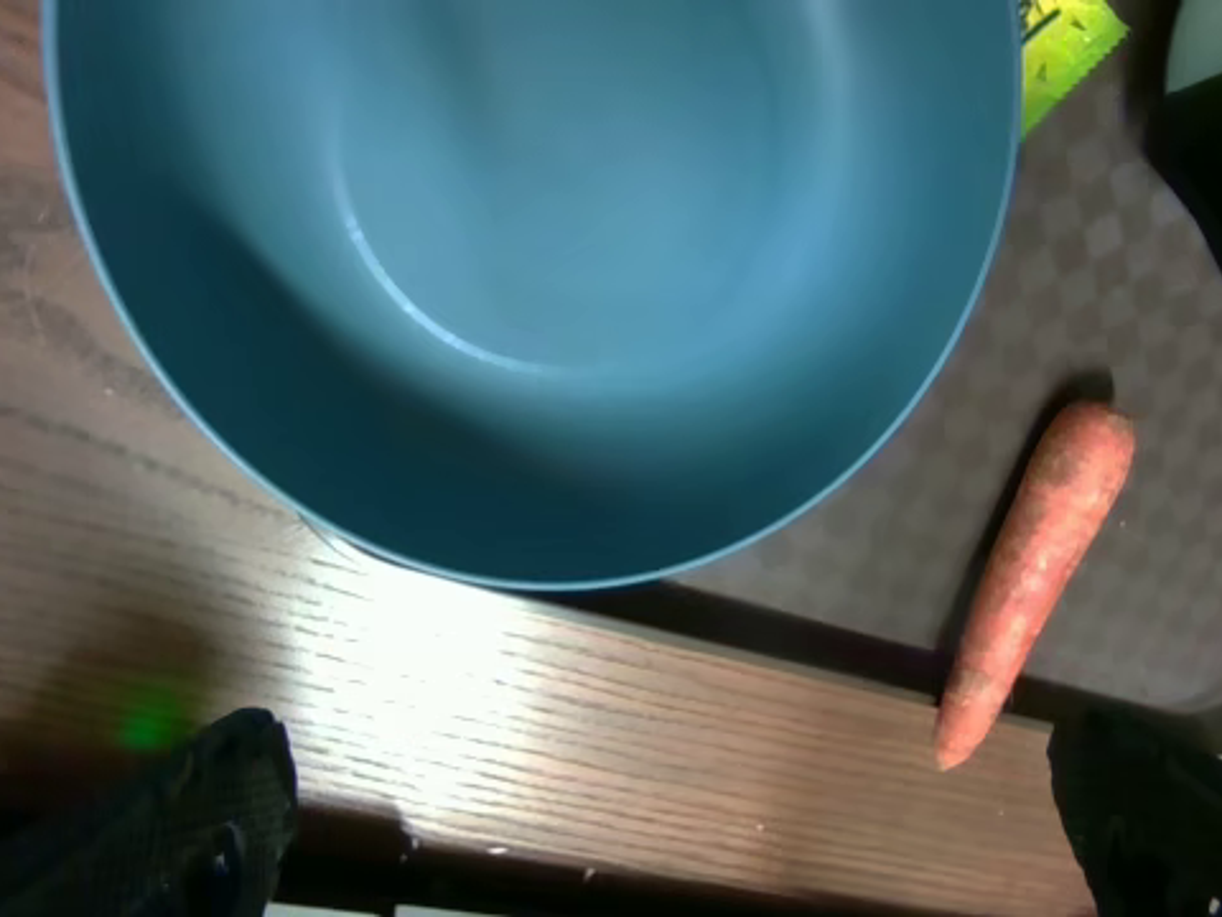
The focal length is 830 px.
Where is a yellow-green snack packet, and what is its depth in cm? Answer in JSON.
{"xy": [1062, 36], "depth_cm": 22.6}
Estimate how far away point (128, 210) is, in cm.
15.5
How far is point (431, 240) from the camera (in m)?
0.212
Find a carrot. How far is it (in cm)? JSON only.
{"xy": [1075, 475], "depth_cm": 26.1}
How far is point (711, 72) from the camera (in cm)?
21.6
